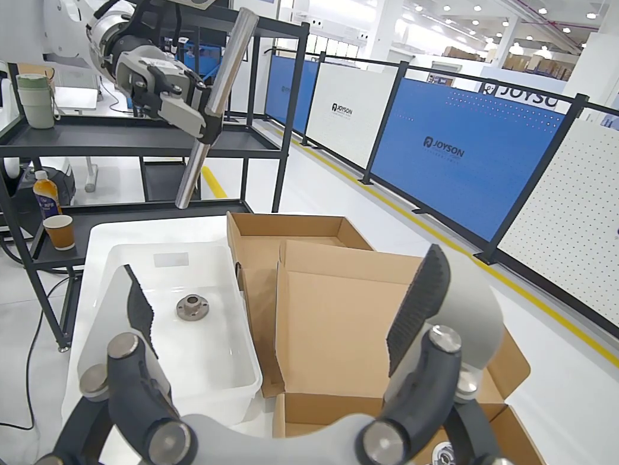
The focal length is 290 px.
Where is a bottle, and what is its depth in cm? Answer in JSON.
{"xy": [43, 192], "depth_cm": 100.4}
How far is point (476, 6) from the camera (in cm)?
458.2
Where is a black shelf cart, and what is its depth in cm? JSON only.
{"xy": [126, 140], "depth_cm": 85.5}
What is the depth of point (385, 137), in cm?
272.5
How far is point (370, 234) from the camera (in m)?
2.018
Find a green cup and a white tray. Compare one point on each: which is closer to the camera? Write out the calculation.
Green cup: pixel (35, 99), depth ≈ 81.6 cm
White tray: pixel (209, 354), depth ≈ 41.9 cm
Depths: 41.9 < 81.6
Answer: white tray
